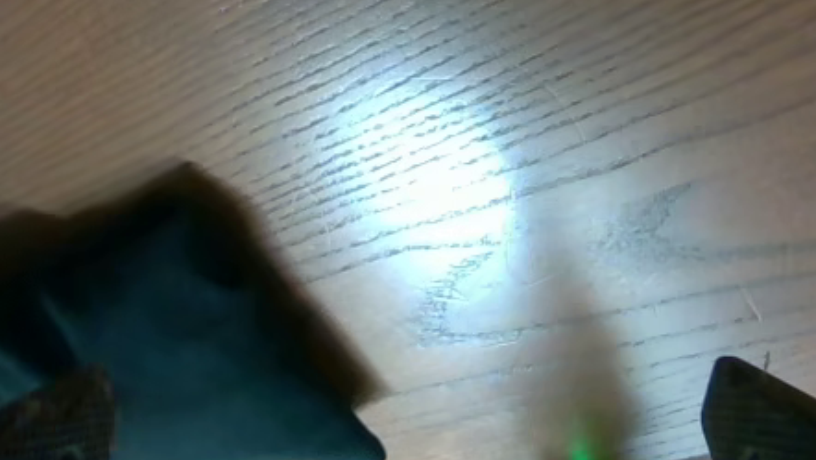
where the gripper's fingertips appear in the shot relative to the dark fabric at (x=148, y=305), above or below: below
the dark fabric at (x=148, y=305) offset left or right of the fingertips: 4in left
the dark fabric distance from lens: 9in
